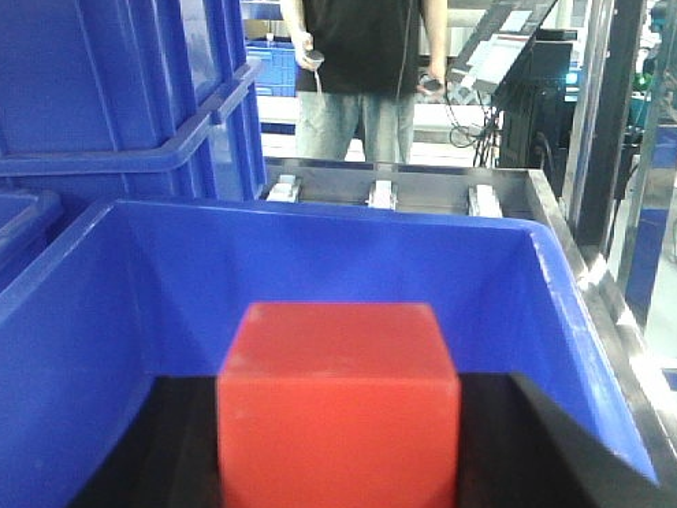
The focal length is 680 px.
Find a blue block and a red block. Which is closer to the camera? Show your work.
Blue block: at (142, 288), depth: about 56.3 cm
Red block: at (341, 393), depth: about 9.8 cm
Comparison: 9.8 < 56.3
Answer: red block
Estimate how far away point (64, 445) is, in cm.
46.1
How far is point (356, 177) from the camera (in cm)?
105.1
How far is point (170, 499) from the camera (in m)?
0.08
